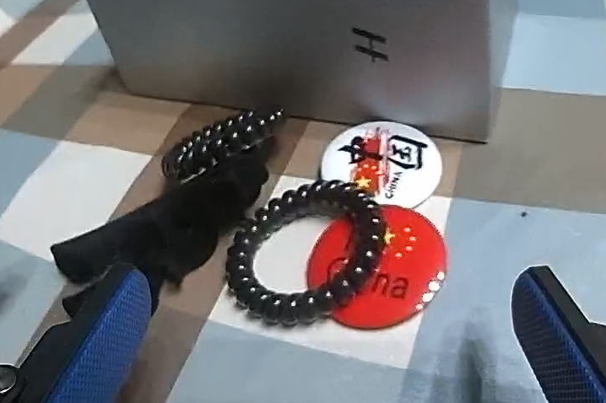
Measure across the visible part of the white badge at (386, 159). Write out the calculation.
True span ≈ 4.2 cm
Opposite edges: (332, 139), (440, 180)
Span in pixels = √((440 - 332)² + (180 - 139)²) = 116 px
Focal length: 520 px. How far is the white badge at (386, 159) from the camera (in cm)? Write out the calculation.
Depth = focal length × true span / span in pixels = 520 × 4.2 / 116 = 18.8 cm
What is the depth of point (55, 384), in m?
0.069
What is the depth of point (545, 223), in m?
0.157
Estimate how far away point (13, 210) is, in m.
0.206
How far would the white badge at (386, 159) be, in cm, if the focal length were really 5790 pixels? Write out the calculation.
Depth = focal length × true span / span in pixels = 5790 × 4.2 / 116 = 209.6 cm
